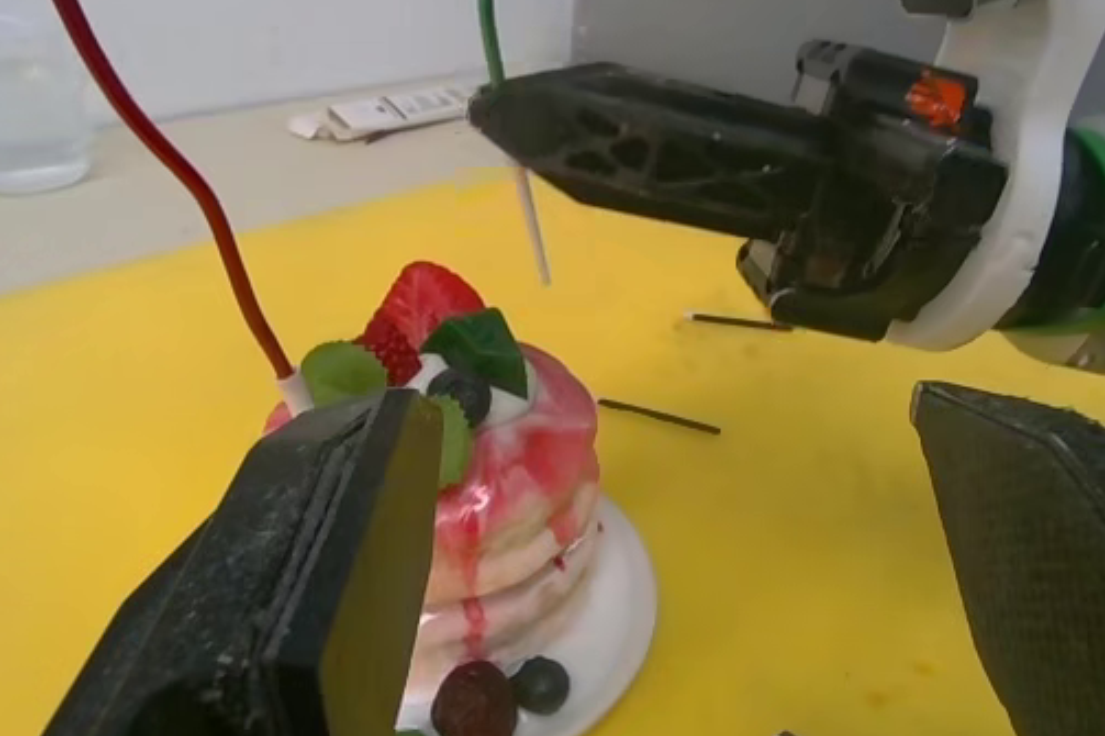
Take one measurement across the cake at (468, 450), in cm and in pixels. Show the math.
Real span: about 10.6 cm
Edges: (410, 267), (533, 655)
Span in pixels = sqrt((533 - 410)^2 + (655 - 267)^2) = 407 px
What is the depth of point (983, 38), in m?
0.179
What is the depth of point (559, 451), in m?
0.206
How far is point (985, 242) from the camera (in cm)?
17.6
